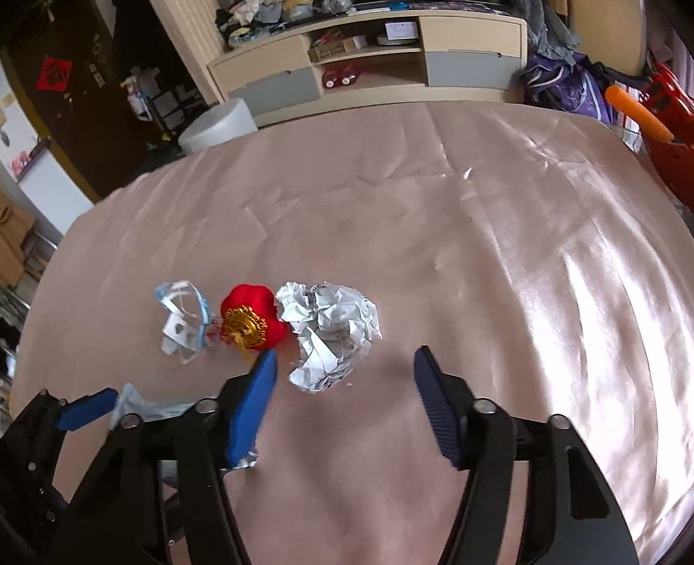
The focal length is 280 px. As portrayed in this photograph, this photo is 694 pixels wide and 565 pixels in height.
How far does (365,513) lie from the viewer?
9.1 cm

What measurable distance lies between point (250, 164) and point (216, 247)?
112mm

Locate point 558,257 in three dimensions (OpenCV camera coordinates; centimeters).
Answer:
(12.8, -1.5, 13.2)

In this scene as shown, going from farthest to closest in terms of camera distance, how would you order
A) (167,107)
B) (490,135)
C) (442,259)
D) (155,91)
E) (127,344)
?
1. (167,107)
2. (155,91)
3. (490,135)
4. (127,344)
5. (442,259)

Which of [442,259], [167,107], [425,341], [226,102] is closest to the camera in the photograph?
[425,341]

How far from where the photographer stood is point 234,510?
9.9cm

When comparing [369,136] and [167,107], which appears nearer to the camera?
[369,136]

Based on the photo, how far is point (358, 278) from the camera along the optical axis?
0.517 feet

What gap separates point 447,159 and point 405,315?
13.9cm

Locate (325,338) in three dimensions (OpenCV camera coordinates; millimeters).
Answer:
(-10, 25, 124)

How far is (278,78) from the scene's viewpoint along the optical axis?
101.7 centimetres

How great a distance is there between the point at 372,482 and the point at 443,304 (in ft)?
0.31

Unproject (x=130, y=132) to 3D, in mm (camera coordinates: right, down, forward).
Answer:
(-1690, -1182, 1431)

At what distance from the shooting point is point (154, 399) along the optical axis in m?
0.14

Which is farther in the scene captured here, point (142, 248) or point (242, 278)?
point (142, 248)

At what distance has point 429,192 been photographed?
182mm

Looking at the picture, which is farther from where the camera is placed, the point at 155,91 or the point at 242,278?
the point at 155,91

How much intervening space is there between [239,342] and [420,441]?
9.6 centimetres

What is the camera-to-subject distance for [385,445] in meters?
0.11

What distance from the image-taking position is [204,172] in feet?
0.93

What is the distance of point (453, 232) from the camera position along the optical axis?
0.16 metres

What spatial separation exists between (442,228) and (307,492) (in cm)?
16.4

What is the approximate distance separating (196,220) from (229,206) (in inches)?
1.47
